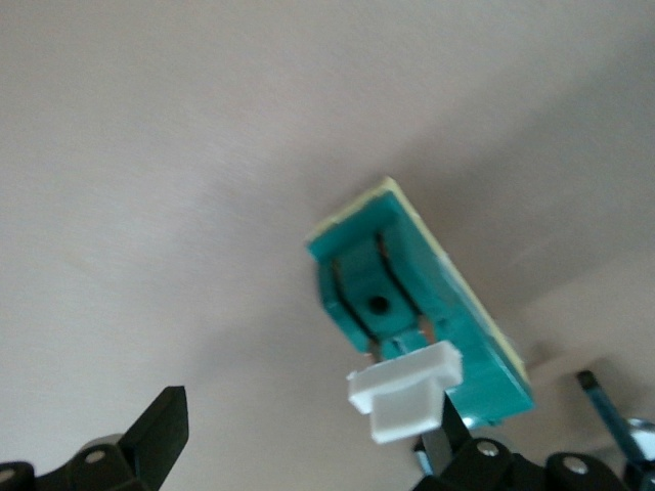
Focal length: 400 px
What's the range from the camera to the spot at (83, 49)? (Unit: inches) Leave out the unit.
6.9
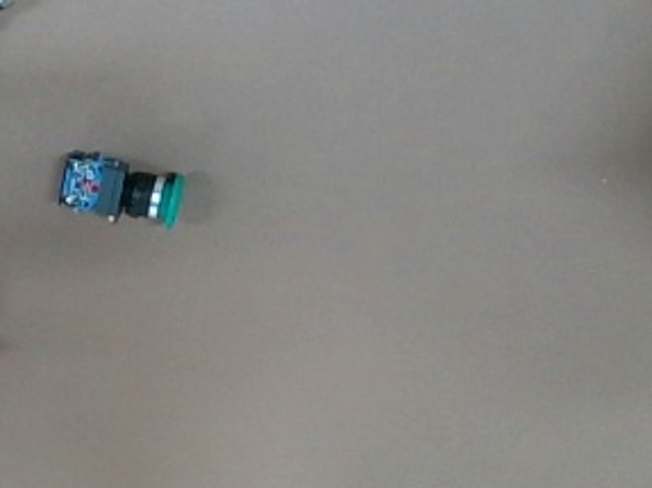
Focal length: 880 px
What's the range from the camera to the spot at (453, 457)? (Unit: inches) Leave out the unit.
27.2
